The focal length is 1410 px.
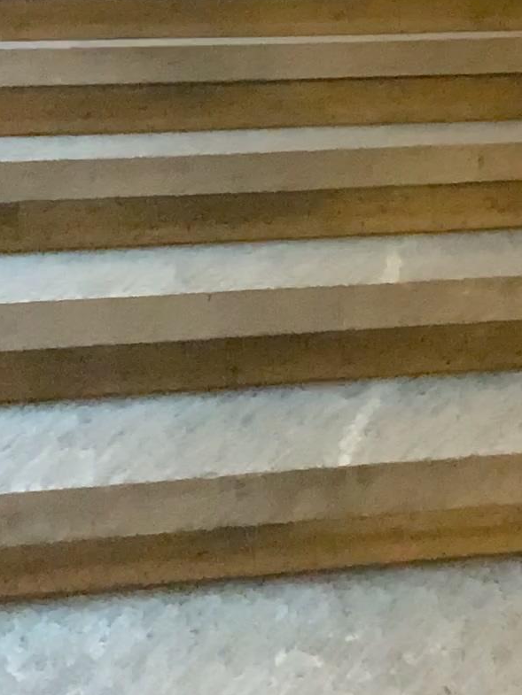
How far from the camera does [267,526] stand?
5.68 ft

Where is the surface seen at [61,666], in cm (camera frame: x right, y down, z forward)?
(-21, 34, 155)

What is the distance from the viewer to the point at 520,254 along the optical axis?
213 centimetres

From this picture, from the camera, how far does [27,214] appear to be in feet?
7.41

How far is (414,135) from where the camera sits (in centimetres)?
246

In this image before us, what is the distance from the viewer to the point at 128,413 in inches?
73.8

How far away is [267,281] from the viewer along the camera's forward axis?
2.03 m

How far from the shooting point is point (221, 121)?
2.50 meters

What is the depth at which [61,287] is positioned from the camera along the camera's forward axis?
78.1 inches

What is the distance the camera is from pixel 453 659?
1.52 meters
